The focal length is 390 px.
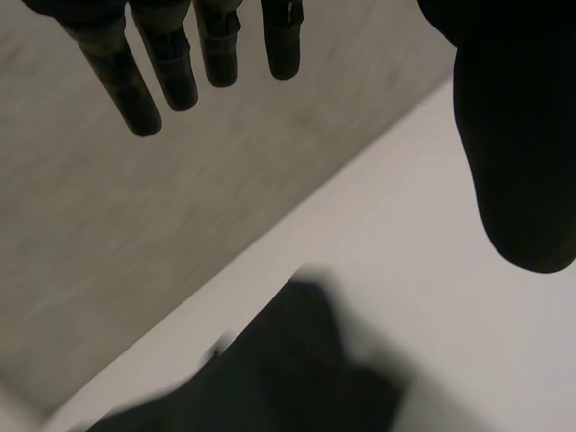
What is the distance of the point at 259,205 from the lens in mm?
629

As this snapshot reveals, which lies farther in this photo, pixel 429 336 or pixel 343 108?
pixel 343 108

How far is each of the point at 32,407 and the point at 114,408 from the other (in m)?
0.193

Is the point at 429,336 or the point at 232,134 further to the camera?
the point at 232,134

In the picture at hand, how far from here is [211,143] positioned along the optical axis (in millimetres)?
589

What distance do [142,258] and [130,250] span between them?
0.86 inches

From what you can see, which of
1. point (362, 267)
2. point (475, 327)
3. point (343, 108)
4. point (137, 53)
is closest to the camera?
point (475, 327)

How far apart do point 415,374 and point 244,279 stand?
1.057ft

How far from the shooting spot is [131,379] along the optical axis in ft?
1.626

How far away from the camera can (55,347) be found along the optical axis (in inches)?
21.93

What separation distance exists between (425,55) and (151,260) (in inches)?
23.20

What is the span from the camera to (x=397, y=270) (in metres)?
0.337

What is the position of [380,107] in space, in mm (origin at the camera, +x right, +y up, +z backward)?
(163, 191, -677)

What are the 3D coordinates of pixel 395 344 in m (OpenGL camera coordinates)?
(0.077, -0.091, -0.271)

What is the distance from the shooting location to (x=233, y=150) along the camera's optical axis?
0.602 metres

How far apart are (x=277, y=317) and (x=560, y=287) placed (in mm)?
186

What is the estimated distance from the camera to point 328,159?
65.8cm

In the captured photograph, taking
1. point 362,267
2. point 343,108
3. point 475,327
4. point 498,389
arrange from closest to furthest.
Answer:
point 498,389, point 475,327, point 362,267, point 343,108

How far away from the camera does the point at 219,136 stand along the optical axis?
1.941ft

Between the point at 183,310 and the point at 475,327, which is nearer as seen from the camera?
the point at 475,327

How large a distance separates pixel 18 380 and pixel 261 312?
18.30 inches

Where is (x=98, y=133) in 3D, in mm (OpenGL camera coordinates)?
(-263, 115, -535)

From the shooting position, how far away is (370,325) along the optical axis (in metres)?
0.302
